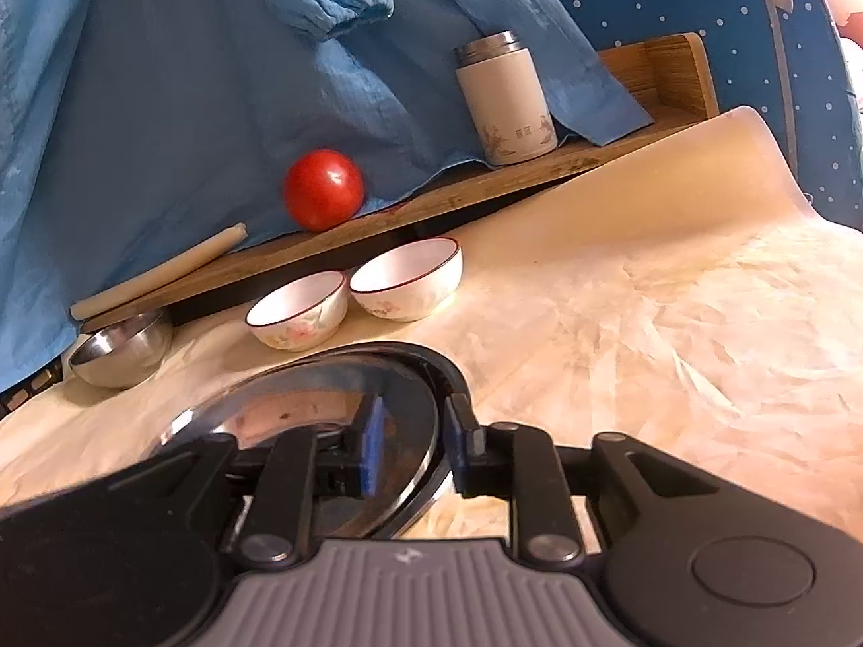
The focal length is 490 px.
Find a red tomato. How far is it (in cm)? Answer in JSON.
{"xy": [325, 181], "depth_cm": 39.6}
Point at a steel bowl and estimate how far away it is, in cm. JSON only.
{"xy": [123, 354], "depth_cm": 40.1}
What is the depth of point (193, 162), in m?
0.465
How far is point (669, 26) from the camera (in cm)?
38.6
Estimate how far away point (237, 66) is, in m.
0.412
